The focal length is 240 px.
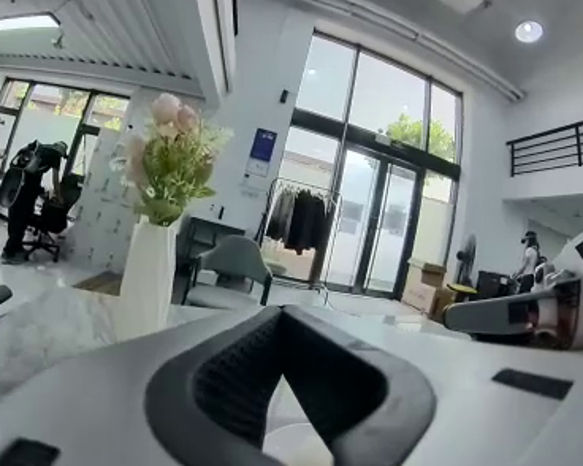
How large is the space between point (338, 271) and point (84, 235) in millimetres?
3649

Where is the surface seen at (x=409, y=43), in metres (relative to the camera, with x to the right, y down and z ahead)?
(2.344, -3.503, 3.463)

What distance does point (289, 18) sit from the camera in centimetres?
308.5

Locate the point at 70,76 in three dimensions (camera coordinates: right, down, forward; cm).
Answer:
(-369.6, -245.0, 251.0)

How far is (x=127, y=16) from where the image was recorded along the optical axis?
1552 millimetres

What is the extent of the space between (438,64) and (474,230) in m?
3.339

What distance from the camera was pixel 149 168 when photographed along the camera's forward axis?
251 millimetres

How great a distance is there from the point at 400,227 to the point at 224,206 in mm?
2972

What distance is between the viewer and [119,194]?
2.485m

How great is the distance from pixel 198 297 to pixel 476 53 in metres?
6.294

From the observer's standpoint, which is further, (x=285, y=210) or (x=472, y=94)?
(x=472, y=94)

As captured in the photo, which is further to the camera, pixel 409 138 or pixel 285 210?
pixel 409 138

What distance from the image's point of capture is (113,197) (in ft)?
8.100

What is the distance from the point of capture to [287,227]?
307.4 centimetres

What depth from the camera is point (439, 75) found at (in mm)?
3817

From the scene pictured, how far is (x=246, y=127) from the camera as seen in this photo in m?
3.143

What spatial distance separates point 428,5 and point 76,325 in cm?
584.3

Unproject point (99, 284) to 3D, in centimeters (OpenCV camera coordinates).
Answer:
(-200.9, 62.0, 212.5)

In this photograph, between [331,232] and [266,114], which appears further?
[331,232]

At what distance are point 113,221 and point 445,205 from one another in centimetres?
546.5

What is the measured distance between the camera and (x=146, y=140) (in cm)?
24.3
